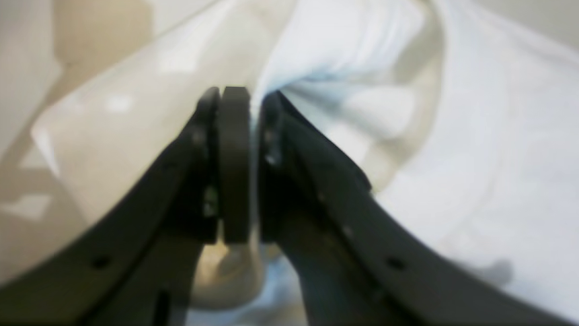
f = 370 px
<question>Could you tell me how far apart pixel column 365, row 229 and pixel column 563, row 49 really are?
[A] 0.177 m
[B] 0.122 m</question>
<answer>A</answer>
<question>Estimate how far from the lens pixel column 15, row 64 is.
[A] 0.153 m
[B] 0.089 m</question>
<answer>A</answer>
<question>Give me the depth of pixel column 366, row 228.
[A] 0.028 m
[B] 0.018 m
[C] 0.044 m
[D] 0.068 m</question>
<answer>D</answer>
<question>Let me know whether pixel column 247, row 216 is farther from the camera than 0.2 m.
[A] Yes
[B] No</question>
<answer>B</answer>
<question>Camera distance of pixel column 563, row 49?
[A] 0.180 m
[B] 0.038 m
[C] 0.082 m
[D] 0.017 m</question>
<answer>A</answer>
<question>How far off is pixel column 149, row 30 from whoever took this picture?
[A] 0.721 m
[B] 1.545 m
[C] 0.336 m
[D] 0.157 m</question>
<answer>D</answer>
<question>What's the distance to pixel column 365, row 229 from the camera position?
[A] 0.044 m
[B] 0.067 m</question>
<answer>B</answer>
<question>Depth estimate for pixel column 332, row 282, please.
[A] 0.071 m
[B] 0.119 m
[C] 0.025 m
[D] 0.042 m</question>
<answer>A</answer>
